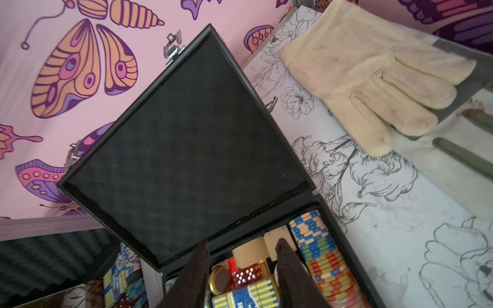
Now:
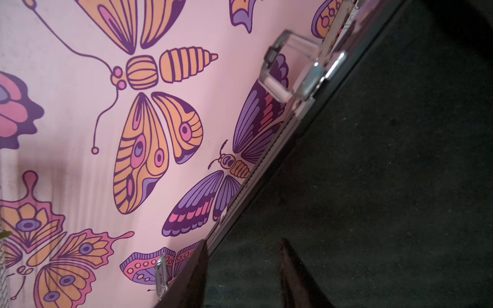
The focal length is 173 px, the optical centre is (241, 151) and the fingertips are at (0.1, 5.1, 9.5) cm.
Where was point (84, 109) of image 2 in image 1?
[23, 6]
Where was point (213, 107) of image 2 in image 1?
[151, 60]
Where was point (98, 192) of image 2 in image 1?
[16, 84]
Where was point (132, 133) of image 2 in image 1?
[68, 48]
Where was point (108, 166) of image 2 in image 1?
[34, 65]
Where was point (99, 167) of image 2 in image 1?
[24, 62]
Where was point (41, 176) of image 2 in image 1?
out of view
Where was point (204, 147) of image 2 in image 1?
[134, 89]
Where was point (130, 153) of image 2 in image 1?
[61, 64]
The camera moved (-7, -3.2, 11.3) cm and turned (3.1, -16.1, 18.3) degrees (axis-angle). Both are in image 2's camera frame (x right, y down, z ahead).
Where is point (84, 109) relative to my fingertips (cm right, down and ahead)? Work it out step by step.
In image 1: (23, 6)
Lens distortion: small, but non-square pixels can throw off triangulation
Depth ≈ 19.8 cm
Right of the camera ≈ -18.0 cm
Down from the camera ≈ -4.4 cm
Offset = (right, down, depth) - fingertips = (-18.0, -4.4, 19.8) - (0.1, 5.1, 9.5) = (-18.1, -9.5, 10.3) cm
Between the fingers? no
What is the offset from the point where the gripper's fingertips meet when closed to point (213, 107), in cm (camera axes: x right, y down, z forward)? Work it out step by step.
In image 1: (151, 60)
Lens distortion: small, but non-square pixels can throw off triangulation
Depth ≈ 27.0 cm
Right of the camera ≈ -4.4 cm
Down from the camera ≈ -6.3 cm
Offset = (right, down, depth) - fingertips = (-4.4, -6.3, 27.0) - (0.1, 5.1, 9.5) = (-4.5, -11.4, 17.5) cm
Between the fingers? no
